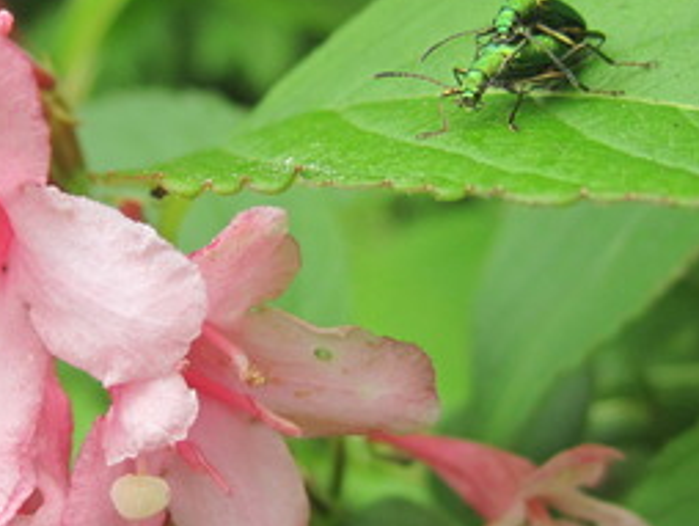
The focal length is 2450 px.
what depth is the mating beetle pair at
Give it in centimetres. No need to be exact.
14
